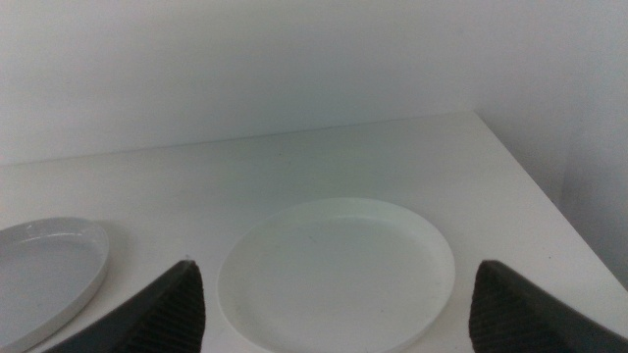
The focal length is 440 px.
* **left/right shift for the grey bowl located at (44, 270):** Left by 26 cm
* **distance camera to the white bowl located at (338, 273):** 36 cm
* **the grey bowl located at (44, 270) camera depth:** 42 cm
